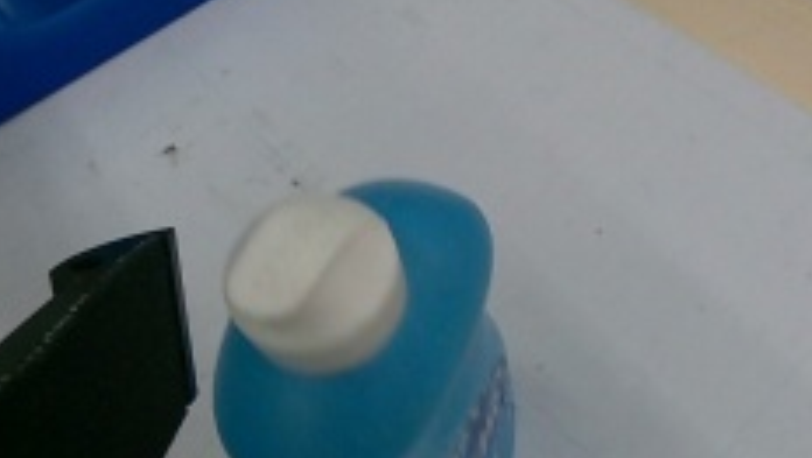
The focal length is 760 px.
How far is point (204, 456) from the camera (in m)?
0.315
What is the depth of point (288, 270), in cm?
12.8
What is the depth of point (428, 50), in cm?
42.7
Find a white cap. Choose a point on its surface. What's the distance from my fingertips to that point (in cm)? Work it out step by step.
Where the fingertips would meet: at (521, 253), depth ≈ 11.2 cm
White cap: at (316, 274), depth ≈ 12.8 cm
Ahead = object depth - fingertip depth = 12.8 - 11.2 = 1.6 cm
Right of the fingertips ≈ -3.3 cm
Down from the fingertips ≈ 0.5 cm
Distance = √(ahead² + right² + down²) = √(1.6² + (-3.3)² + 0.5²) = 3.7 cm
